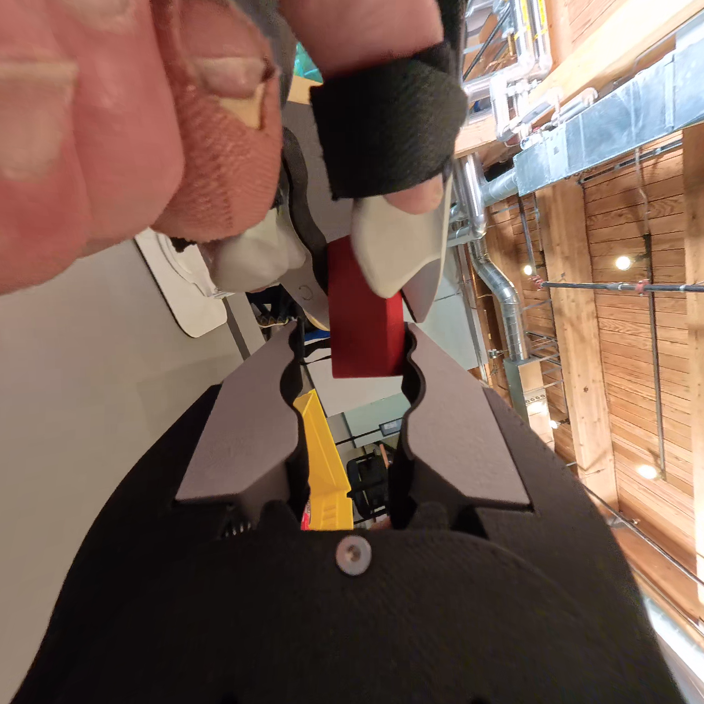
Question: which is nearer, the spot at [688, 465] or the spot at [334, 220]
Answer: The spot at [334, 220].

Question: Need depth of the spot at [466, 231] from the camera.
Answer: 3.23 metres.

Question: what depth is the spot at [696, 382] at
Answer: 2.05 metres.

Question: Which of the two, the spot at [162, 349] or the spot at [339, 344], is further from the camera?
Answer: The spot at [162, 349].

